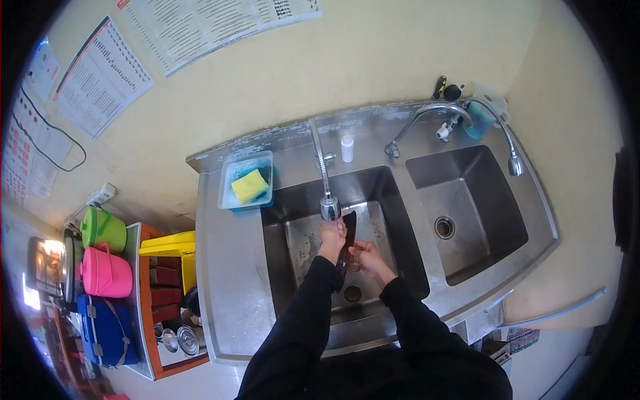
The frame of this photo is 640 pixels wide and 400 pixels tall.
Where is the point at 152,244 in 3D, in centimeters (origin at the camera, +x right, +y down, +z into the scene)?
(-66.2, 18.6, 62.9)

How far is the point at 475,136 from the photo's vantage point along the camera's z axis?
639mm

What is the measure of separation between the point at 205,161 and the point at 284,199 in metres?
0.381

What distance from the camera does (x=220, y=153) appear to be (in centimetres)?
67.4

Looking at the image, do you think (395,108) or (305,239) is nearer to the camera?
(395,108)

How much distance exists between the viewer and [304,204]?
1072 millimetres

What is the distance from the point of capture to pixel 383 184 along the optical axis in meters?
0.760

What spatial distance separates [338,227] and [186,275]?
3.177 ft

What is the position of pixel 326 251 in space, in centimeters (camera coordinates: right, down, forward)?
(2.5, 12.1, 46.2)

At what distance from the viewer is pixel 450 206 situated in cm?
86.0

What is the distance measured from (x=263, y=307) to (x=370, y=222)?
0.590m

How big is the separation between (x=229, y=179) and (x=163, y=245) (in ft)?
1.274

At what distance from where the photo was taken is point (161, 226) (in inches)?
43.71

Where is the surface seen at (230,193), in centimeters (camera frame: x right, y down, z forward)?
(-28.3, -1.8, 65.0)

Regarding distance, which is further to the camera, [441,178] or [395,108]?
[441,178]

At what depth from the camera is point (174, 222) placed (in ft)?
3.640

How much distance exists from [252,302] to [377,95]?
30.42 inches

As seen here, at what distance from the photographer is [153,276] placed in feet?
3.445

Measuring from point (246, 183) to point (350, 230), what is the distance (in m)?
0.356

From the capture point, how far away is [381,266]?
0.446 m
